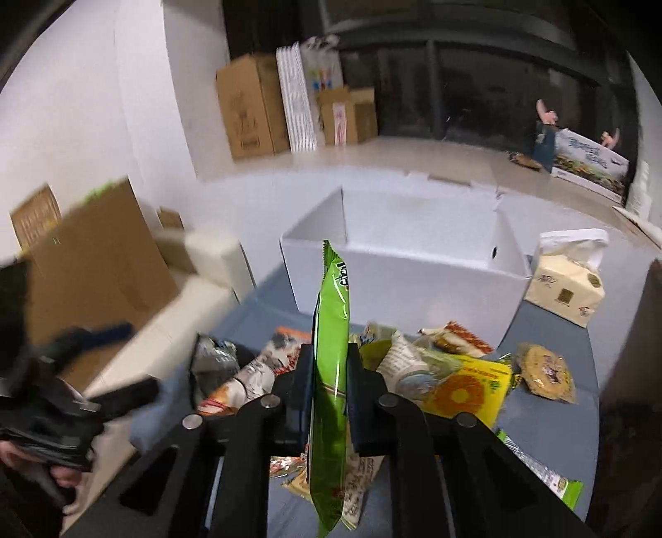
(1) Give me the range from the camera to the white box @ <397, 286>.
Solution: It's 26.7cm away.
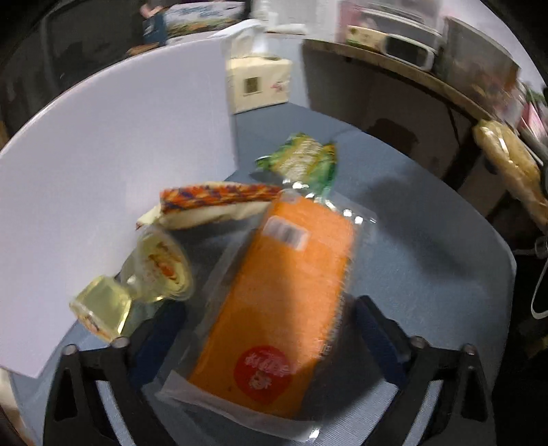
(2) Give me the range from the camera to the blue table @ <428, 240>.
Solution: It's 15.2cm away.
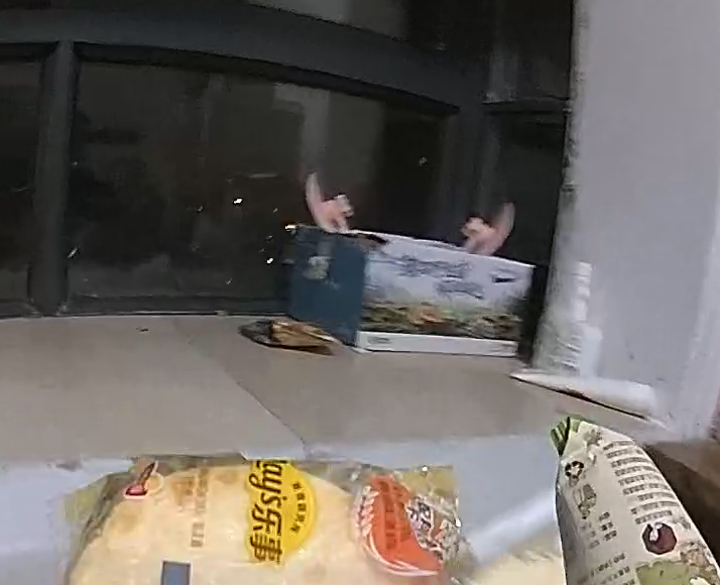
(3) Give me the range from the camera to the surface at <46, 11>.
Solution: It's 77.6cm away.
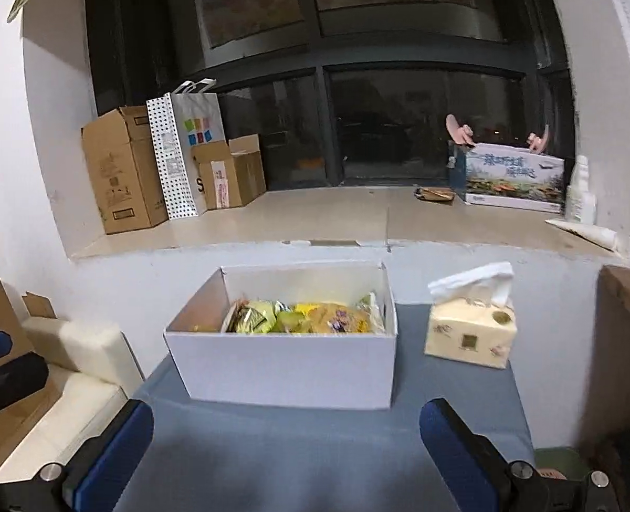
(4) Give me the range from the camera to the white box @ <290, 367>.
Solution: It's 35.4cm away.
